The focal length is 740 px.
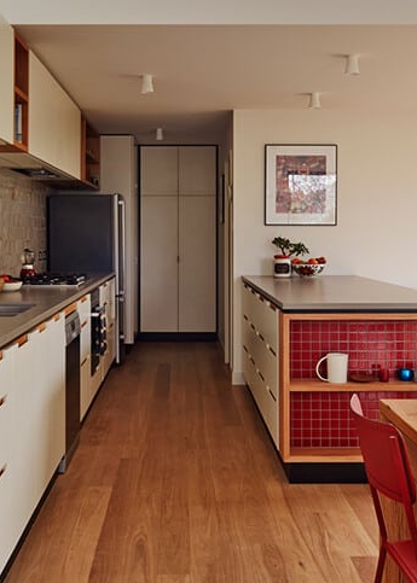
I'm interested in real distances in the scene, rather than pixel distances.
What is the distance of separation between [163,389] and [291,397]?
2.04 m

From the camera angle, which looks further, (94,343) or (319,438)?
(94,343)

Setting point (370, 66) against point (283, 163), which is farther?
point (283, 163)

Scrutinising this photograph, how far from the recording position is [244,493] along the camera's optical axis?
372 cm

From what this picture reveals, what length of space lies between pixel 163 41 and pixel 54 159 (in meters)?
1.22

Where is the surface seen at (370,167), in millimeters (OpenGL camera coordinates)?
(1385, 1086, -6293)

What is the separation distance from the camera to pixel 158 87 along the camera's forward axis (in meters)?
5.15

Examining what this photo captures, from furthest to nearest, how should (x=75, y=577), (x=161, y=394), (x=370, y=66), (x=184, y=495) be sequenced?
(x=161, y=394)
(x=370, y=66)
(x=184, y=495)
(x=75, y=577)

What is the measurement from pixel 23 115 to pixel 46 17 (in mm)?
531

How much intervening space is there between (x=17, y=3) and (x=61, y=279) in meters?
2.19

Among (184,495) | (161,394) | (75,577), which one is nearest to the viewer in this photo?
(75,577)

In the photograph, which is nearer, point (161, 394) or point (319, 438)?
point (319, 438)

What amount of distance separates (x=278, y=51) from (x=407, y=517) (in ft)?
9.34

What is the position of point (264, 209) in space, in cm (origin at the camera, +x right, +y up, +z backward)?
(46, 71, -621)

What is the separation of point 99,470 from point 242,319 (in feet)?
7.52

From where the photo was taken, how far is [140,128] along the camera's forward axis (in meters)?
7.33

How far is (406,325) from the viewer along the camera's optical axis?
411 centimetres

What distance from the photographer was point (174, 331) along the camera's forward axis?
832cm

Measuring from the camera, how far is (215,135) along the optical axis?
772cm

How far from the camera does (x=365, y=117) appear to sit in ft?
20.5

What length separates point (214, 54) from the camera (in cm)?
416

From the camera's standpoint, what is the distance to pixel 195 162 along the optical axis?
324 inches

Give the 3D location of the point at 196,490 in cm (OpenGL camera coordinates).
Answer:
(-7, -96, -373)
